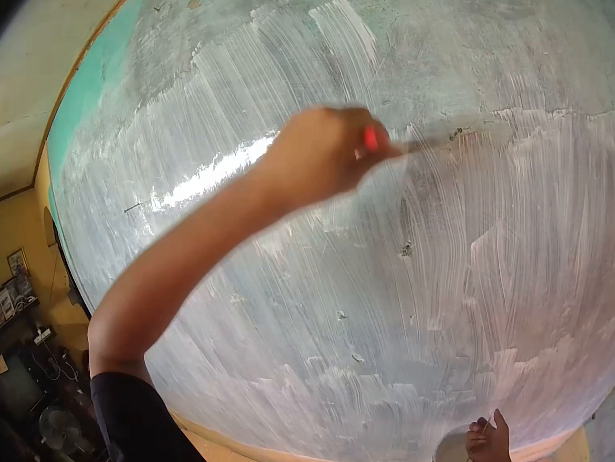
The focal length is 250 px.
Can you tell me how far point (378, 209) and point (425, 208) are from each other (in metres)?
0.075

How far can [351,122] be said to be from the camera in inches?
6.64

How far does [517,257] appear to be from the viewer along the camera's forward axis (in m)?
0.312

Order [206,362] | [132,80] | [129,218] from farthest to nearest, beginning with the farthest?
[206,362], [129,218], [132,80]

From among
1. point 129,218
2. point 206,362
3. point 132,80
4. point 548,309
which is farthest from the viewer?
point 206,362

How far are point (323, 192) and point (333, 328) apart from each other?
1.220ft

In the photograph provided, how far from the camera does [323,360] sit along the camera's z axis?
0.529 meters

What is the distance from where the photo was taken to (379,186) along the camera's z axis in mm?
360

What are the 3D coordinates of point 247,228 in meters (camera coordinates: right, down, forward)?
(-0.048, -0.002, 0.197)

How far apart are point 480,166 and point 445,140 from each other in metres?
0.067

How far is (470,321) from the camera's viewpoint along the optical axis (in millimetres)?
382

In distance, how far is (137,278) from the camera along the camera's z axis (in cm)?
18.1

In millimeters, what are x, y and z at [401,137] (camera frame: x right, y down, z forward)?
(133, -137, 324)

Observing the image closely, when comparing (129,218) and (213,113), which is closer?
(213,113)

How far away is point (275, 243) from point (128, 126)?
0.523 metres

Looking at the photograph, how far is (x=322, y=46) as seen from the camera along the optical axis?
30.7 centimetres

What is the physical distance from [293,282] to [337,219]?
15.9 cm

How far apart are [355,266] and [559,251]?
1.322 feet

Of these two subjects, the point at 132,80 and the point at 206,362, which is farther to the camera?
the point at 206,362

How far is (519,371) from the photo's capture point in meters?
0.378

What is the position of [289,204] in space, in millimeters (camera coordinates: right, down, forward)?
(-14, -21, 192)

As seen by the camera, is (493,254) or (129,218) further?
(129,218)

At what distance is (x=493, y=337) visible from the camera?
0.376 meters
